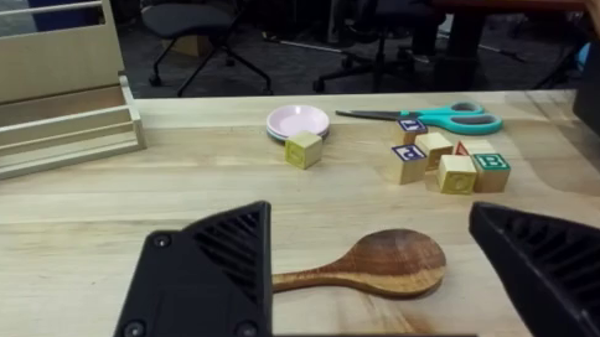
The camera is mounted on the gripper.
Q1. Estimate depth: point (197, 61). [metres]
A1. 3.09 meters

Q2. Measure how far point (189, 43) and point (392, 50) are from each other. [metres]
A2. 1.42 meters

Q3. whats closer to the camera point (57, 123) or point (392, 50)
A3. Point (57, 123)

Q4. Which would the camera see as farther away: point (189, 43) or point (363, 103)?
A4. Point (189, 43)

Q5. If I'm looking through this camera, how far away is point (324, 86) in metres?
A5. 2.76 meters

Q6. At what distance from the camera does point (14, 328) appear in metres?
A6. 0.33 meters

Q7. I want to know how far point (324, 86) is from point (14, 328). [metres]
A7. 2.54 meters

